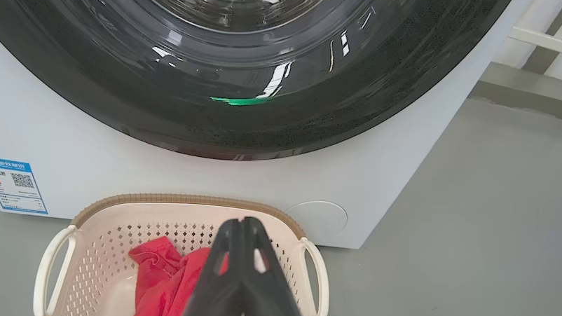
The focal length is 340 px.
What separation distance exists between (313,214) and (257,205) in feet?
0.350

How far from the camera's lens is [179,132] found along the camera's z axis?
33.4cm

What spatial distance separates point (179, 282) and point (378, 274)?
32.9cm

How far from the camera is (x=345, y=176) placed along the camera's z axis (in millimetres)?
451

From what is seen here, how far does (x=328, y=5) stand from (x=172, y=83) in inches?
6.20

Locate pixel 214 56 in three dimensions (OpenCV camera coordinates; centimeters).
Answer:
(-6.4, -9.6, 32.2)

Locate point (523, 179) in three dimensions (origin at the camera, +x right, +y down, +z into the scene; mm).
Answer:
(582, 53, 861)

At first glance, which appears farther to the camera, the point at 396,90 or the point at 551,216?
the point at 551,216

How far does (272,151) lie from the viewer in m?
0.354

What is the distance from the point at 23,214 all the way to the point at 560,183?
1.165m

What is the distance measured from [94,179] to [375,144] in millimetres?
352

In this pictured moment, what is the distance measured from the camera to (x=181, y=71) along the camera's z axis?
12.35 inches

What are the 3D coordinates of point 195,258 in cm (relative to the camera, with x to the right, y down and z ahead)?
(-9.5, 11.2, 37.0)

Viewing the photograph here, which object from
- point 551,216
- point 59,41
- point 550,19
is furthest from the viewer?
point 550,19

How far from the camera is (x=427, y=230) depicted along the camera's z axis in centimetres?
65.3

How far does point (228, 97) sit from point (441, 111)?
0.782 ft

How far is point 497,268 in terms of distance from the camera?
625mm

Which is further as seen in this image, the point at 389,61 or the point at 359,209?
the point at 359,209

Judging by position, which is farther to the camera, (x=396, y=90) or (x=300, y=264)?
(x=300, y=264)

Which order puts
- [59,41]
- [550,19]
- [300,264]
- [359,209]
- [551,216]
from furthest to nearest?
1. [550,19]
2. [551,216]
3. [359,209]
4. [300,264]
5. [59,41]

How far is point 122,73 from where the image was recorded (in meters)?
0.295

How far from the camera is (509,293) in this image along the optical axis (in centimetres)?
59.0

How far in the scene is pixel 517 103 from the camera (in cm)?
108.9
